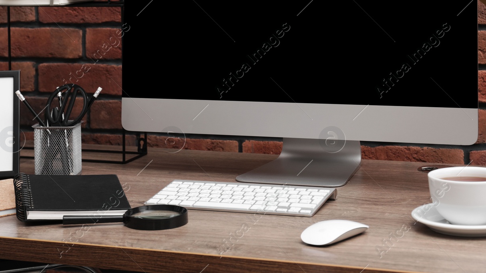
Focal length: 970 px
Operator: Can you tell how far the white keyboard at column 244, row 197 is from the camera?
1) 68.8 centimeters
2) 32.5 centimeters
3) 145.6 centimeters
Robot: 3
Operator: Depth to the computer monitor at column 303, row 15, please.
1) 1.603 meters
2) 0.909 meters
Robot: 1
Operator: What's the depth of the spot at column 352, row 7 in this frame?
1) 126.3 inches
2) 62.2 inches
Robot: 2
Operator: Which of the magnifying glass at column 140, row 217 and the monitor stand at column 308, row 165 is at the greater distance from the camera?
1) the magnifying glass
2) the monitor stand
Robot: 2
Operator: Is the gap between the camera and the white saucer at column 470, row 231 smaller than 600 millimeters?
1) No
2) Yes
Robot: 1
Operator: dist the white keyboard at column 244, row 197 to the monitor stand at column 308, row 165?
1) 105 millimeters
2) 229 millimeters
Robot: 2
